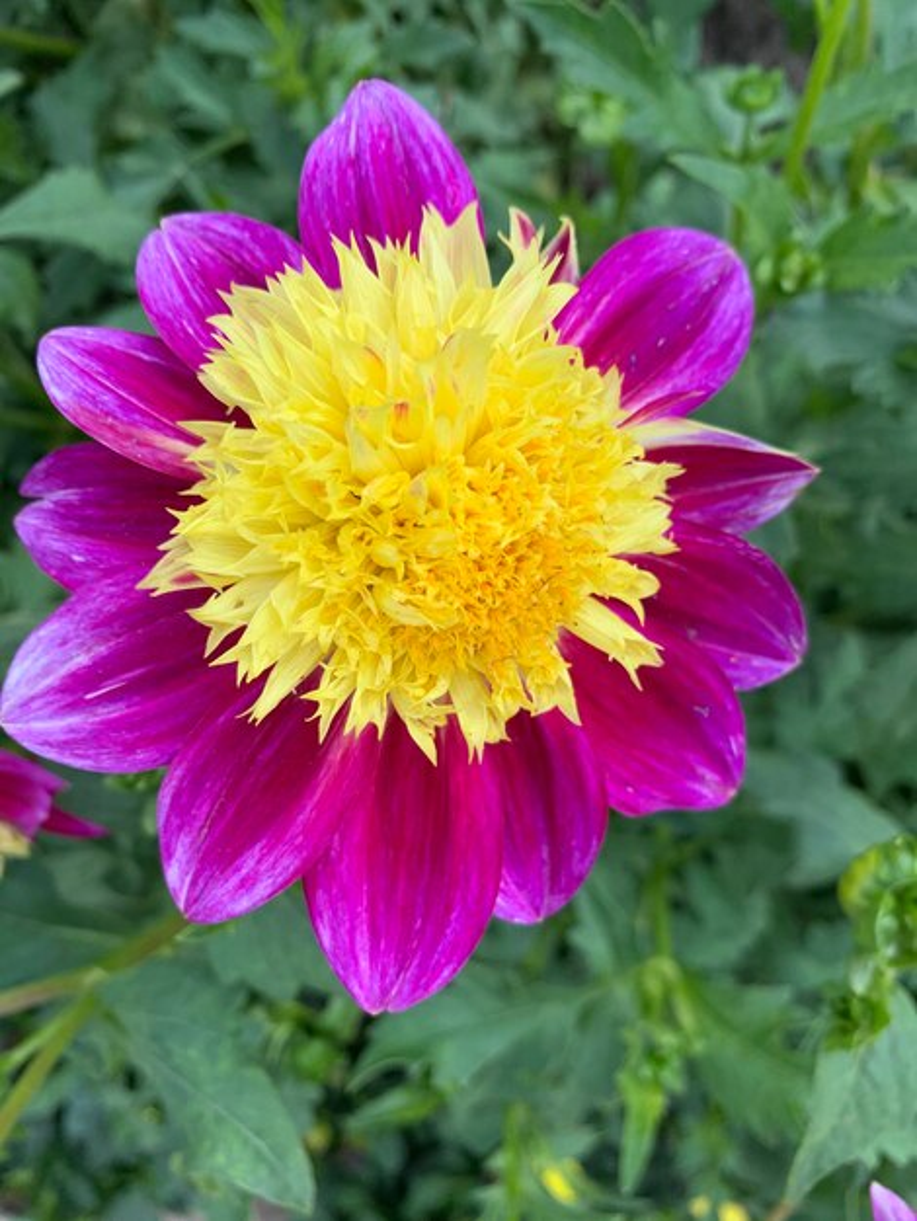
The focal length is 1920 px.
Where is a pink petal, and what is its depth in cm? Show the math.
Pixel: (408, 872)
Endpoints: (377, 1009), (447, 732)
Apparent size = √((447 − 377)² + (1009 − 732)²) = 286 px
Real size ≈ 3.1 cm
Depth = focal length × real size / apparent size = 1920 × 3.1 / 286 = 20.8 cm
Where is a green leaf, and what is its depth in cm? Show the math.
Pixel: (211, 1081)
Endpoints: (137, 970), (299, 1212)
Apparent size = √((299 − 137)² + (1212 − 970)²) = 291 px
Real size ≈ 3.9 cm
Depth = focal length × real size / apparent size = 1920 × 3.9 / 291 = 25.7 cm
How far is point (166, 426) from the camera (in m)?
0.21
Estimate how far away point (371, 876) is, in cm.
21.1
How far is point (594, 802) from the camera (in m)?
0.22
